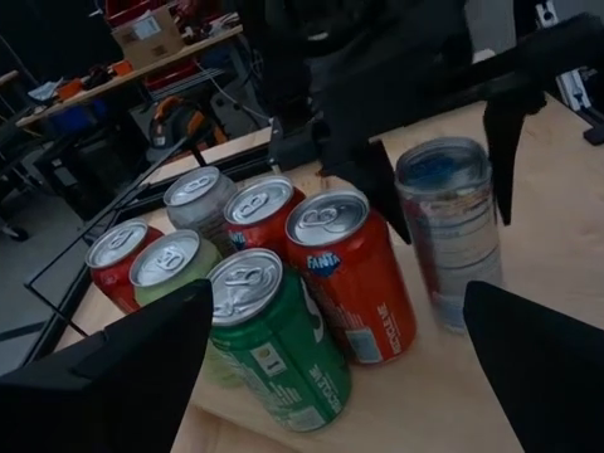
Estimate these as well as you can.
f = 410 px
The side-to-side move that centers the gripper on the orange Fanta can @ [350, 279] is 16 mm right.
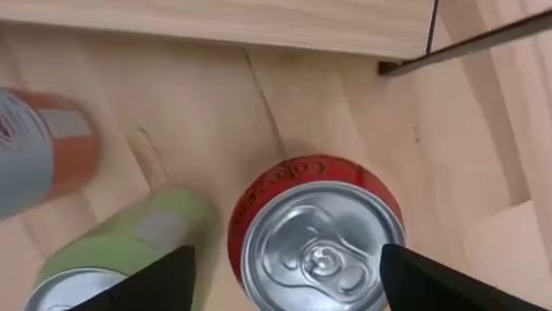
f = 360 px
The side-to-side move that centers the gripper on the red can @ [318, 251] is 10 mm right.
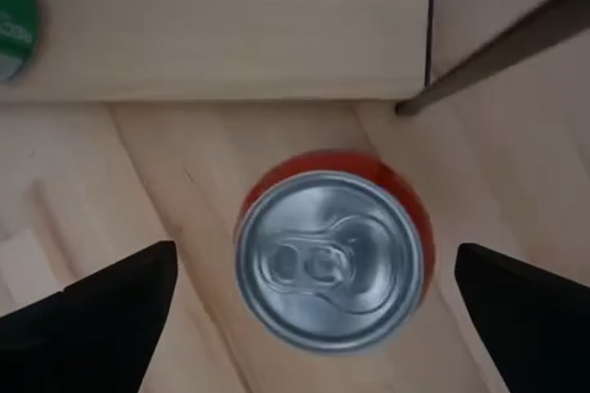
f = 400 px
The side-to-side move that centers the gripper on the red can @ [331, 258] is 2 mm right.
